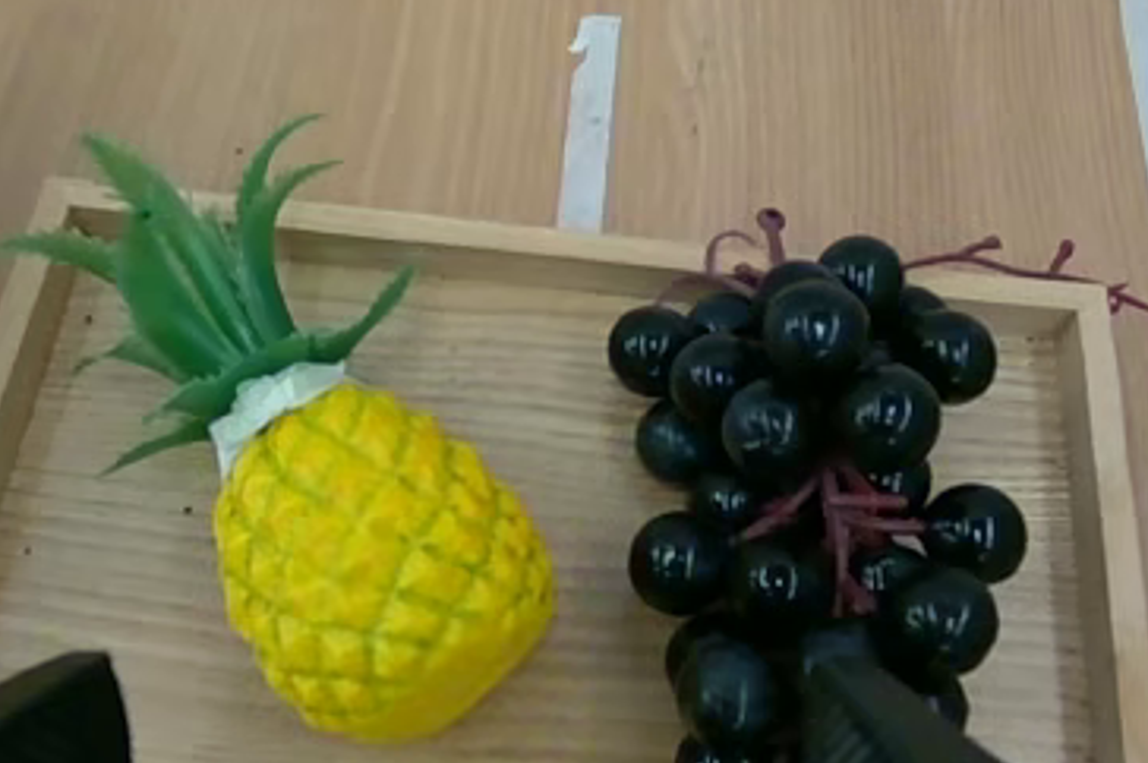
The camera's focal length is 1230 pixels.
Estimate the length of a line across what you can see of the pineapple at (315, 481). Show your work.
Physical span ≈ 11.9 cm
Edges: (172, 184), (435, 730)
Apparent span = √((435 - 172)² + (730 - 184)²) = 606 px
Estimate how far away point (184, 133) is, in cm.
33.5
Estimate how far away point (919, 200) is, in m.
0.33
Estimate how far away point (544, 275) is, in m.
0.30
